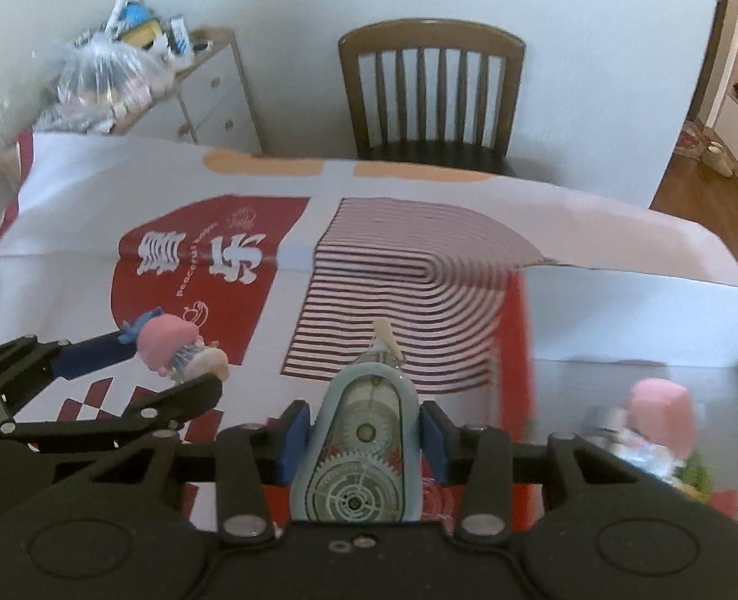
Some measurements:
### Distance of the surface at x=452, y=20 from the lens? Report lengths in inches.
31.1

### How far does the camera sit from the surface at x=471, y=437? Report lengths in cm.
9.6

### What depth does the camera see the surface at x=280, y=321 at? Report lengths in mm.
350

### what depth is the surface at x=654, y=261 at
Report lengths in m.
0.346

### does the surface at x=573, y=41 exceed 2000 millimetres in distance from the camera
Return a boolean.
False

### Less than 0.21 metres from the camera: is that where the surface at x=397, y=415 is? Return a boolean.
True

